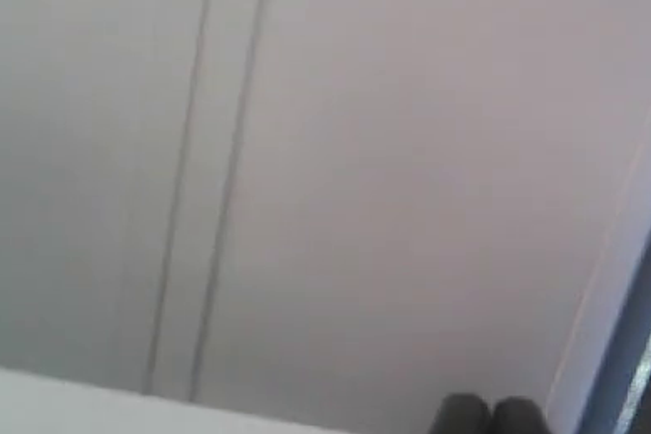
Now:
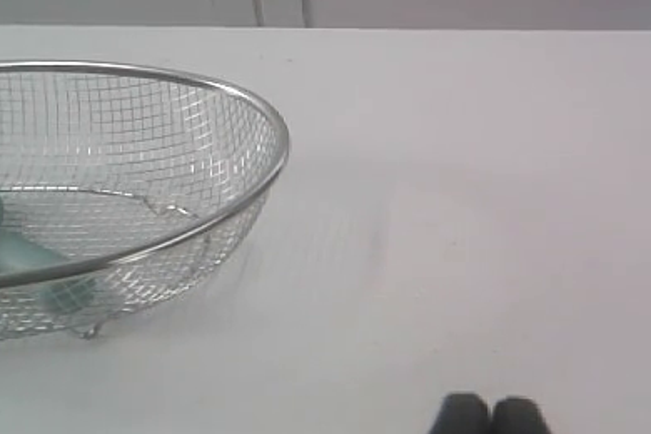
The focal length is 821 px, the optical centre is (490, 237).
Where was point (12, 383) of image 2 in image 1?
out of view
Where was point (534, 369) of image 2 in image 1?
out of view
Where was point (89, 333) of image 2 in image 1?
out of view
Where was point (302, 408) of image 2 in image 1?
out of view
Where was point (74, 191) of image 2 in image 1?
out of view
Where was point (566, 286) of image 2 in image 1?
out of view
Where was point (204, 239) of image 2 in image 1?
out of view
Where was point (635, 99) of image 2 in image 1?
out of view
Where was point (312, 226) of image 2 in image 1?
out of view
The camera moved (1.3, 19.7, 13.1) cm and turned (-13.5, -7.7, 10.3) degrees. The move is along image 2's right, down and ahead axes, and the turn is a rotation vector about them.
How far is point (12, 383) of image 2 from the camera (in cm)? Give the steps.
Same point in image 1: out of view, so can't triangulate
Estimated depth ≈ 36.3 cm
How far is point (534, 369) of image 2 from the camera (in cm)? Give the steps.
Same point in image 1: out of view, so can't triangulate
Estimated depth ≈ 36.7 cm
